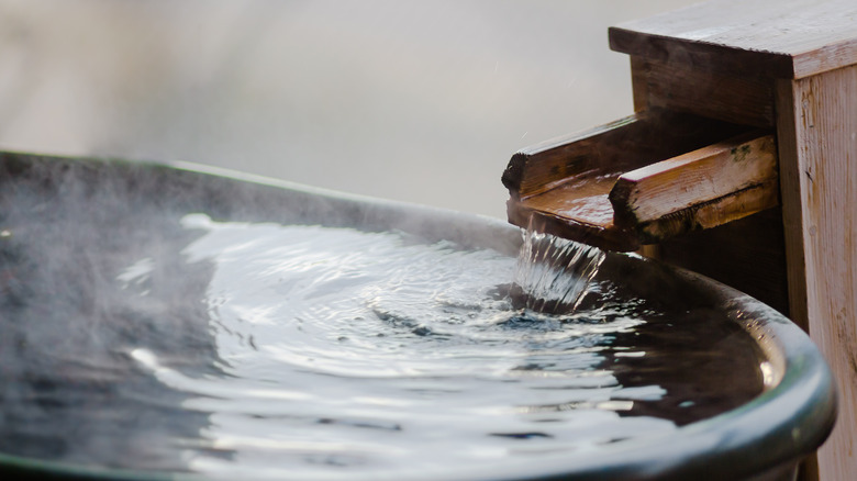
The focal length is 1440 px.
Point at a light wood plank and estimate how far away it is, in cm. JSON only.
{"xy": [698, 180], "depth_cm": 146.2}
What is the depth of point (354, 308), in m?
1.57
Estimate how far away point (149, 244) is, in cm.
183.0
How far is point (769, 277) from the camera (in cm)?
158.2
